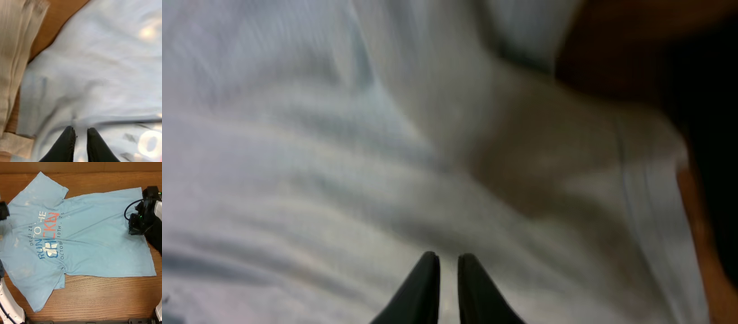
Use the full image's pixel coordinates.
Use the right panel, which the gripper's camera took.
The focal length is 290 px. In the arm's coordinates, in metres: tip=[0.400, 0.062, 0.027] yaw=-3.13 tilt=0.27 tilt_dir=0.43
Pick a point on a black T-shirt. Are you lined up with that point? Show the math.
Black T-shirt: pixel (711, 90)
Where the gripper would land: (467, 204)
Error right in the image ≈ 0.067 m
Error up in the image ≈ 0.055 m
Image right, in the arm's axes = (cos(yaw), sin(yaw)) = (cos(-3.13), sin(-3.13)) = (-1.000, -0.012)
Image up, in the arm's axes = (-sin(yaw), cos(yaw)) = (0.012, -1.000)
Move = error right × image right + error up × image up = 0.067 × (-1.000, -0.012) + 0.055 × (0.012, -1.000) = (-0.066, -0.056) m
Target = tip + move = (0.400, 0.062) + (-0.066, -0.056) = (0.334, 0.006) m
Distance to move = √((-0.066)² + (-0.056)²) = 0.087 m
Lined up (within 0.02 m)? 0.087 ≥ 0.02, so no
